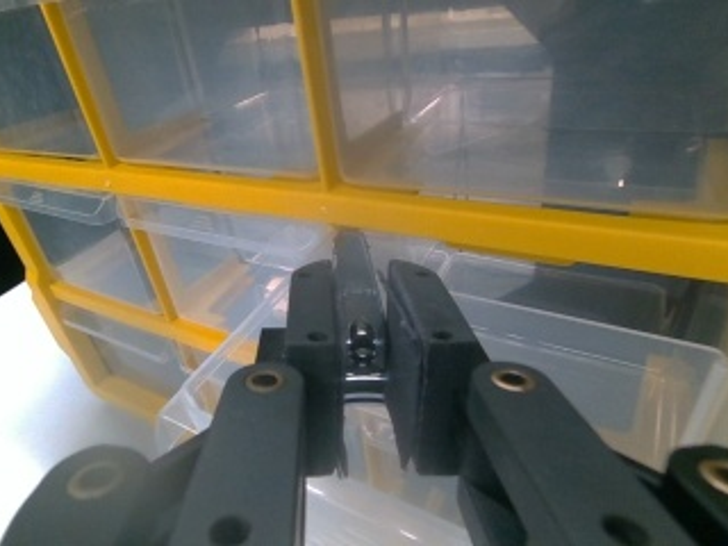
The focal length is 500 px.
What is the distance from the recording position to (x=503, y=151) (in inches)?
5.72

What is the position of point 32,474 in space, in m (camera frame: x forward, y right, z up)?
(0.339, -0.243, -0.148)

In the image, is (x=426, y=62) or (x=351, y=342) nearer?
(x=351, y=342)

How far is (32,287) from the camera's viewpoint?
12.88 inches

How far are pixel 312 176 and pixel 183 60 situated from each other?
2.63 inches

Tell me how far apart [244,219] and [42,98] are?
4.96 inches

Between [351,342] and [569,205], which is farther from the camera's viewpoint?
[569,205]

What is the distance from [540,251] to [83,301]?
0.944ft

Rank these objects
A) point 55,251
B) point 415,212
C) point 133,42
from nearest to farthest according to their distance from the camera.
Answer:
1. point 415,212
2. point 133,42
3. point 55,251

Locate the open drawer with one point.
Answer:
[563, 342]

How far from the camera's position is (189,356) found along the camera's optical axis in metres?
0.283

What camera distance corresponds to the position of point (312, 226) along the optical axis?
0.179 m

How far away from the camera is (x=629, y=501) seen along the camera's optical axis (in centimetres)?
5.3

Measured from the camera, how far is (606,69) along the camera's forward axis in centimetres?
12.7

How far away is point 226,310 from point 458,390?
0.646 ft

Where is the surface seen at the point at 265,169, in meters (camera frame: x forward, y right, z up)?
(0.186, -0.038, 0.039)

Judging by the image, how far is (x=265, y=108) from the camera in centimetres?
17.2

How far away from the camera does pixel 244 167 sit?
190mm
